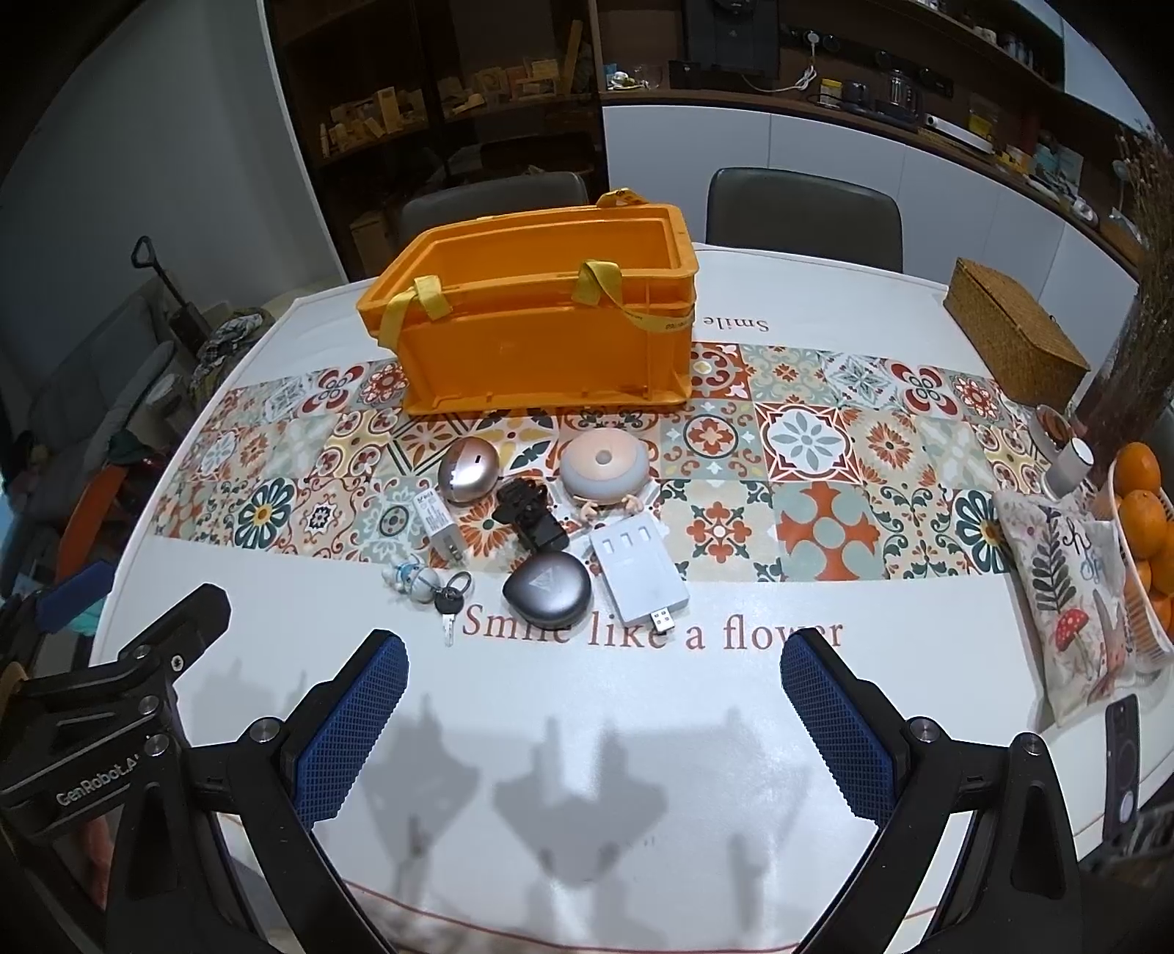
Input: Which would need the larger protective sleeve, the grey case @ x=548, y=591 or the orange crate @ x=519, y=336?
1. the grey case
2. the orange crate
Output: 2
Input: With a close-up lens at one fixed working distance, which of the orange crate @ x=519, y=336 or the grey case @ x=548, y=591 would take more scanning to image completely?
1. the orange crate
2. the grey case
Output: 1
